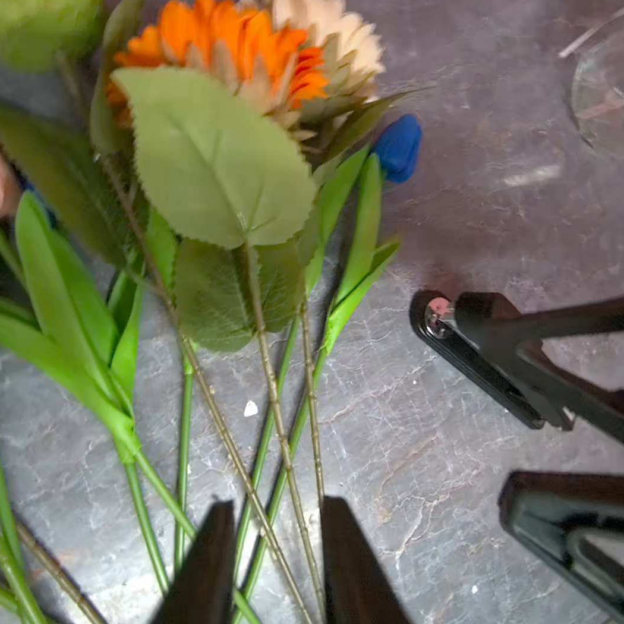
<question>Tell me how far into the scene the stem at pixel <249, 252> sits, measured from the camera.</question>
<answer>About 19.3 cm from the camera.</answer>
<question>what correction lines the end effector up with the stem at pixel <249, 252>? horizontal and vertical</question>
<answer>Needs 1.4 cm to the left and 1.7 cm up to point at the stem at pixel <249, 252>.</answer>
